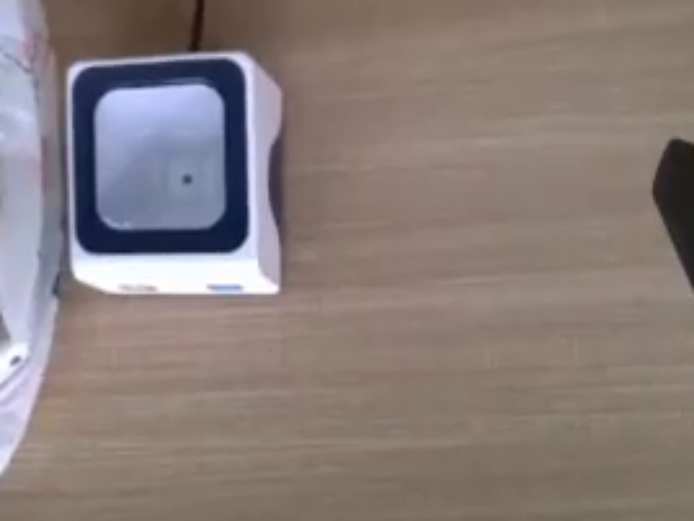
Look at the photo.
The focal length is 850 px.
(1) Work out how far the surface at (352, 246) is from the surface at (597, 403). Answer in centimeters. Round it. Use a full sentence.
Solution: Between the surface at (352, 246) and the surface at (597, 403), the distance is 14 cm.
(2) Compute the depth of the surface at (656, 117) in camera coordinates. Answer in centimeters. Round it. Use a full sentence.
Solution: In camera coordinates, the surface at (656, 117) has a depth of 42 cm.
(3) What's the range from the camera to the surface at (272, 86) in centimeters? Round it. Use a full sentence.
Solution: Seen from the camera, the surface at (272, 86) lies at a depth of 43 cm.
